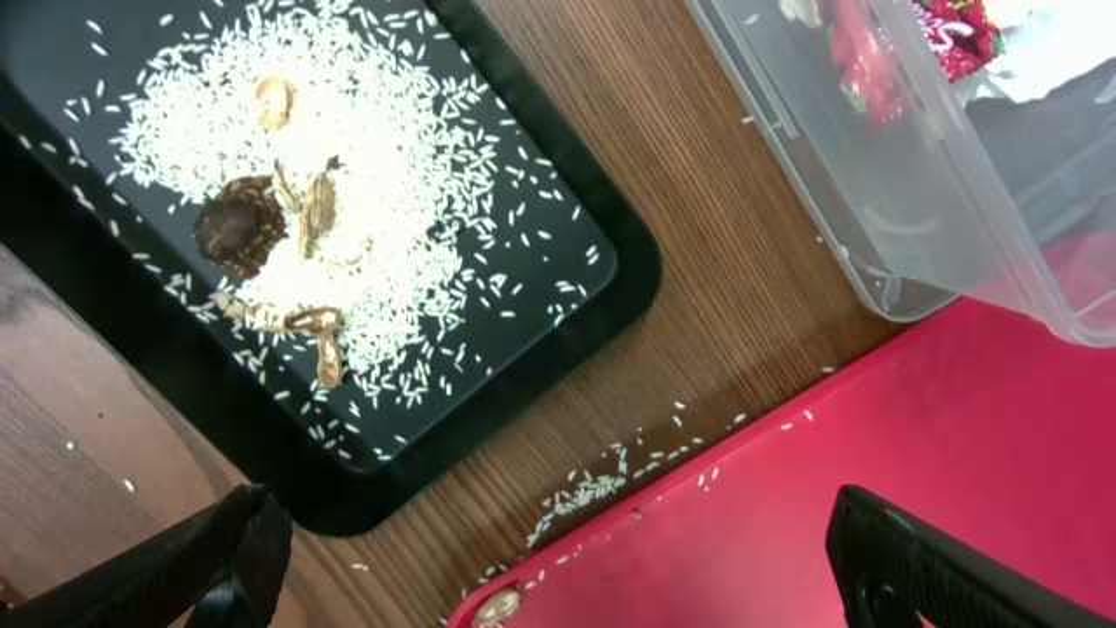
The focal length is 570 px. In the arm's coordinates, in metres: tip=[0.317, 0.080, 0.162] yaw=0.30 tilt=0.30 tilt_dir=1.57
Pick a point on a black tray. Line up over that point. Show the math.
Black tray: pixel (600, 323)
Going straight down, the gripper lands at: (522, 325)
Error right in the image ≈ 0.036 m
Error up in the image ≈ 0.001 m
Image right, in the arm's axes = (cos(yaw), sin(yaw)) = (cos(0.30), sin(0.30)) = (0.955, 0.296)
Image up, in the arm's axes = (-sin(yaw), cos(yaw)) = (-0.296, 0.955)
Move = error right · image right + error up · image up = 0.036 · (0.955, 0.296) + 0.001 · (-0.296, 0.955) = (0.034, 0.012) m
Goal = tip + move = (0.317, 0.080) + (0.034, 0.012) = (0.351, 0.092) m
Distance to move = √(0.034² + 0.012²) = 0.036 m
Lined up to begin with (within 0.02 m)? 0.036 ≥ 0.02, so no
